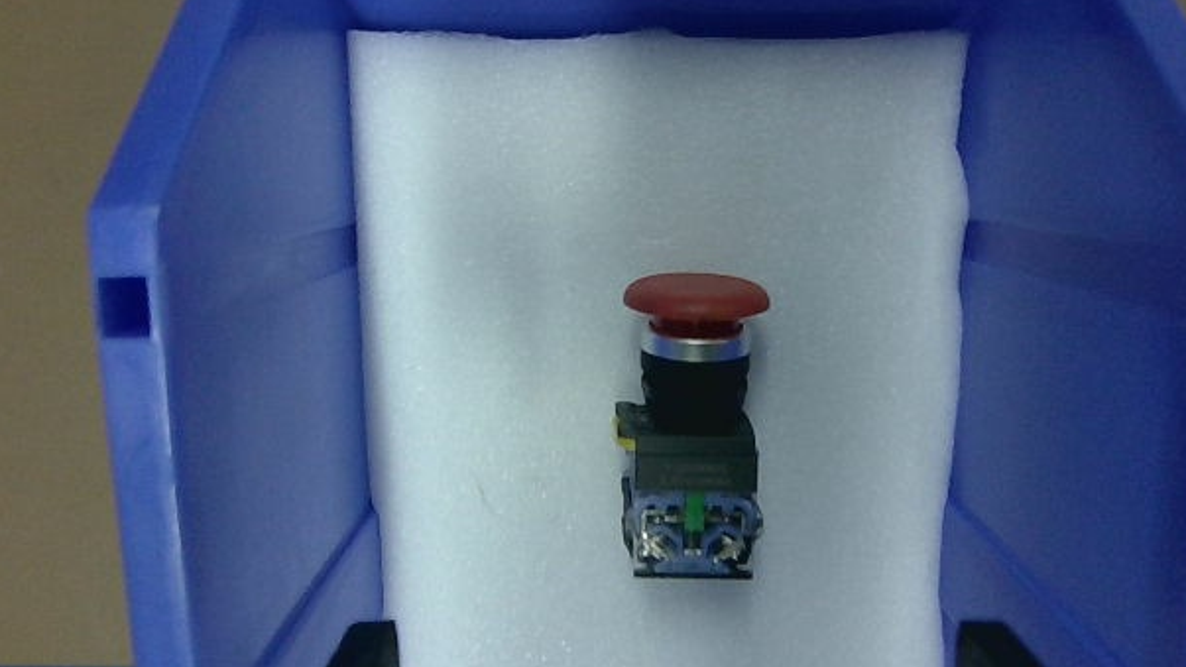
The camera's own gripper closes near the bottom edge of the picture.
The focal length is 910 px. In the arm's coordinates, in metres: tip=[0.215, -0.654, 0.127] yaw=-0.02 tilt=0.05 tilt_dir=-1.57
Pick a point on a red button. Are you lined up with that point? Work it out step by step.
Red button: at (695, 429)
Where the gripper would land: (661, 480)
Gap right in the picture: about 0.009 m
Gap up in the picture: about 0.013 m
Picture right, in the arm's axes = (cos(yaw), sin(yaw)) = (cos(-0.02), sin(-0.02)) = (1.000, -0.020)
Picture up, in the arm's axes = (-sin(yaw), cos(yaw)) = (0.020, 1.000)
Move = gap right * picture right + gap up * picture up = 0.009 * (1.000, -0.020) + 0.013 * (0.020, 1.000) = (0.009, 0.013) m
Target = tip + move = (0.215, -0.654) + (0.009, 0.013) = (0.224, -0.641) m
Distance to move = sqrt(0.009^2 + 0.013^2) = 0.016 m
Lined up (within 0.02 m)? 0.016 < 0.02, so yes
